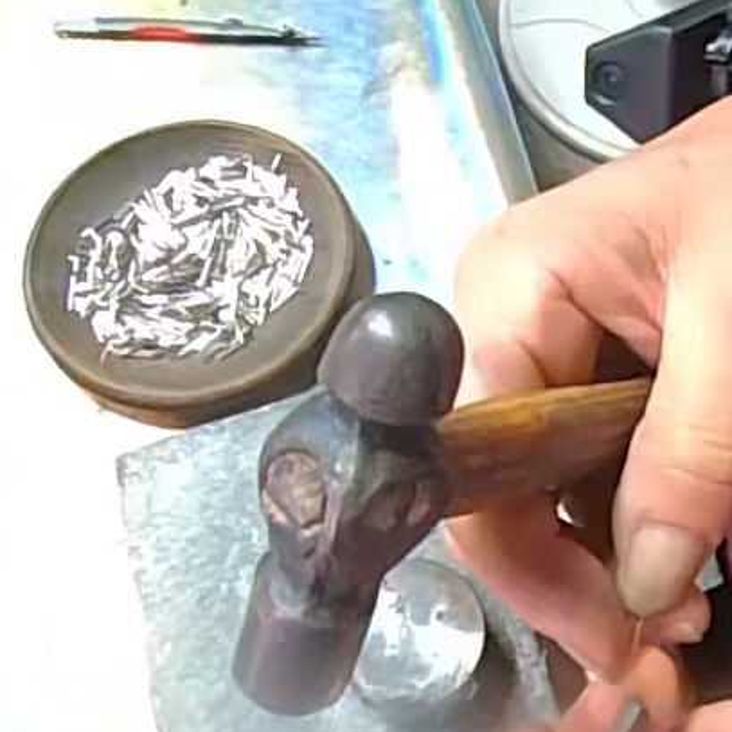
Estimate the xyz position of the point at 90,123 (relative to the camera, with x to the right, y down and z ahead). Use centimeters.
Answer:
(-10.7, -9.5, 40.9)

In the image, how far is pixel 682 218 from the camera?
18.1 centimetres

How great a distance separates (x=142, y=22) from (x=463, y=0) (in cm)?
13.2

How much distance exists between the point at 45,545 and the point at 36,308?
0.272ft

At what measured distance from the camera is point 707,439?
16.8 cm

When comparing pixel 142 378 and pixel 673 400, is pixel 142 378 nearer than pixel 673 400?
No

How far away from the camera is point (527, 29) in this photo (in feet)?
3.348

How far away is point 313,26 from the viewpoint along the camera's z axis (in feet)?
1.379

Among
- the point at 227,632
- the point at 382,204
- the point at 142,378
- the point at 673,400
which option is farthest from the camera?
the point at 382,204

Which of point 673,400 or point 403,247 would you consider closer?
point 673,400

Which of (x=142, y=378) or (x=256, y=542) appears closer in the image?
(x=256, y=542)

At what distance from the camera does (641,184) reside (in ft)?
0.608

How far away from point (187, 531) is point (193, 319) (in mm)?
107

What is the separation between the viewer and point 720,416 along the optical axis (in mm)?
168

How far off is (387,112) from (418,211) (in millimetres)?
46

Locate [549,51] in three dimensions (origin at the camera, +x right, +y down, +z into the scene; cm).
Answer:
(18.2, -31.1, 99.3)

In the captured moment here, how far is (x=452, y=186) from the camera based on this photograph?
384 mm

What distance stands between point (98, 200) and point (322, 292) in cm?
9.6

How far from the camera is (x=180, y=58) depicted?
41.5 cm

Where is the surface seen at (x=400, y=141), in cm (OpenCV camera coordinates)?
(1.4, -8.7, 39.5)

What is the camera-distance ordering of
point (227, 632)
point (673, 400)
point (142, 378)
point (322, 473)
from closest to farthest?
1. point (322, 473)
2. point (673, 400)
3. point (227, 632)
4. point (142, 378)

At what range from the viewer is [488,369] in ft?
0.579
